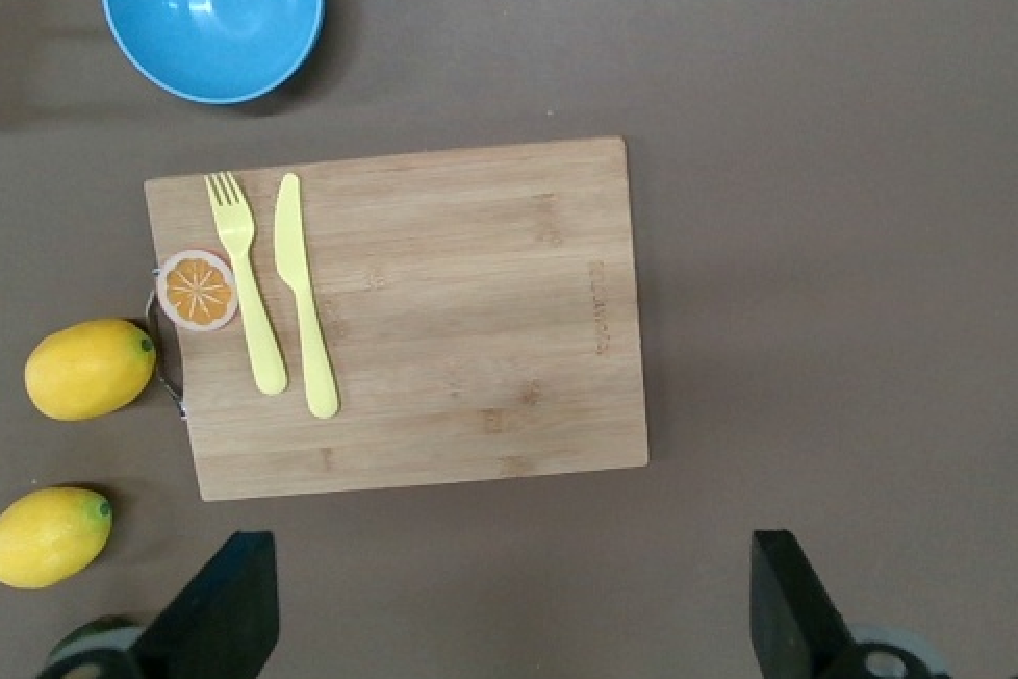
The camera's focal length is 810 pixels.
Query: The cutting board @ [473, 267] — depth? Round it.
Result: That's 56 centimetres.
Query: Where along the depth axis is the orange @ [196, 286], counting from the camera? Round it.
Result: Somewhere near 55 centimetres.
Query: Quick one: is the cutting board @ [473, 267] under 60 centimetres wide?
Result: Yes.
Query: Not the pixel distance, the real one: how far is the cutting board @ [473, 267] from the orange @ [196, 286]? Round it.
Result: That's roughly 19 centimetres.
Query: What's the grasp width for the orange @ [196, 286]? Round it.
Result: About 6 centimetres, judging by the image.
